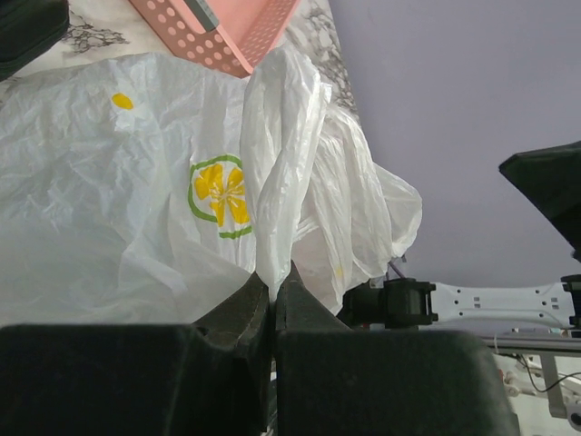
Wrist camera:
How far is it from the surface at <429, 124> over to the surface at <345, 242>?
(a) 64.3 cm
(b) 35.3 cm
a
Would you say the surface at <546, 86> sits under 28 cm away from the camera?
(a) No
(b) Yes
a
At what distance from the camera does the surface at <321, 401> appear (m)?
0.030 m
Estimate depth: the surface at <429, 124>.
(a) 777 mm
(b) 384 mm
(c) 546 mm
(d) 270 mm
a
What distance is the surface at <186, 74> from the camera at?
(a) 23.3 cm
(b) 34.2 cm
a
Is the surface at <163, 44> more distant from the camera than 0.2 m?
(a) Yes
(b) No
a
